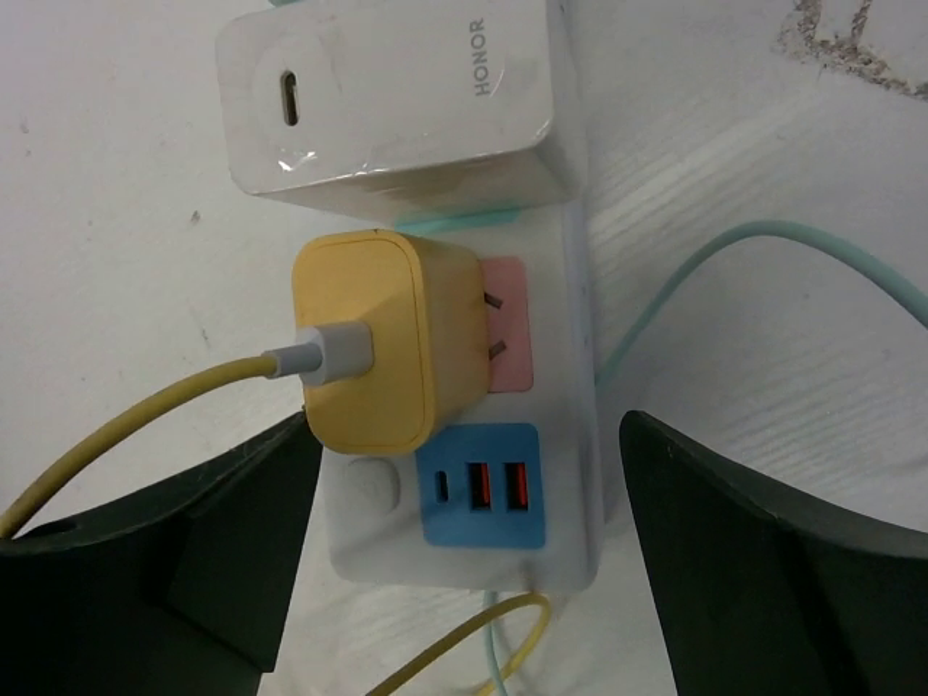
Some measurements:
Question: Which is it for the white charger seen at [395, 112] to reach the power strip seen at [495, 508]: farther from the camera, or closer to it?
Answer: farther

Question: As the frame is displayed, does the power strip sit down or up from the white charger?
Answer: down

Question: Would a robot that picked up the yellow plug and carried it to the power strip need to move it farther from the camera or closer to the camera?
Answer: farther

